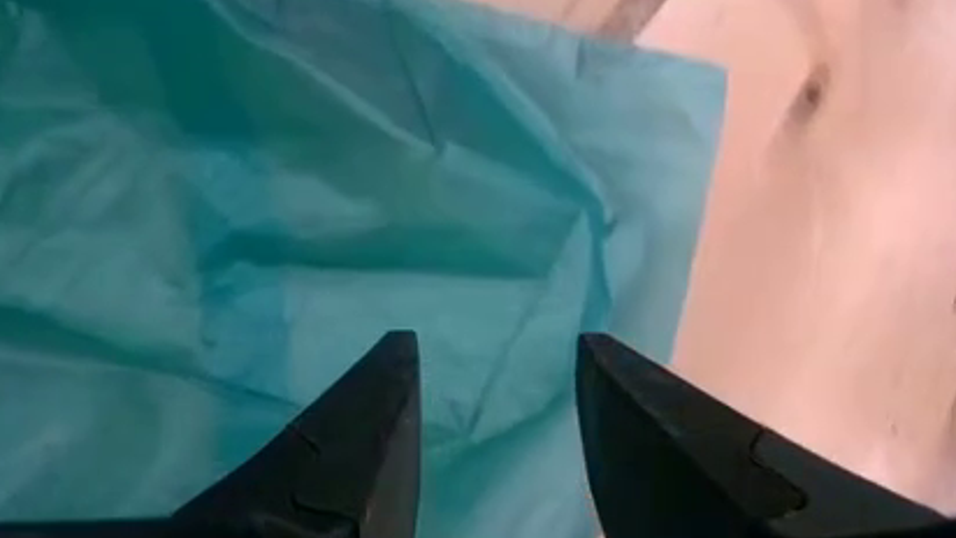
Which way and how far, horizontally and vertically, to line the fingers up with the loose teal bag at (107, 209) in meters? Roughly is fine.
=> left: 0.07 m, up: 0.01 m
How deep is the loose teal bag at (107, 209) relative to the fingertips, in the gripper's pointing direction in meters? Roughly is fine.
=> about 0.03 m
